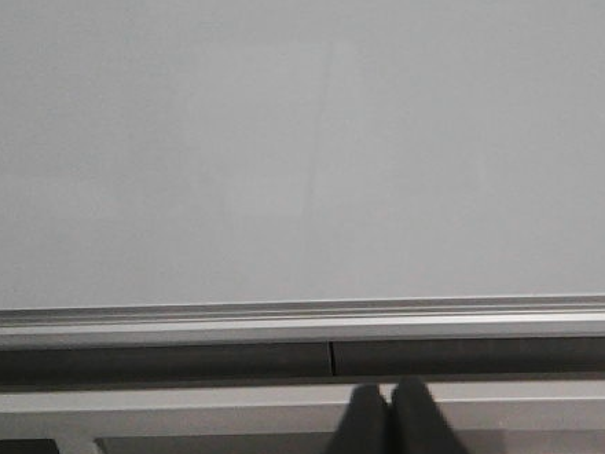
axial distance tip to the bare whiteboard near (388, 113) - 17.0 centimeters
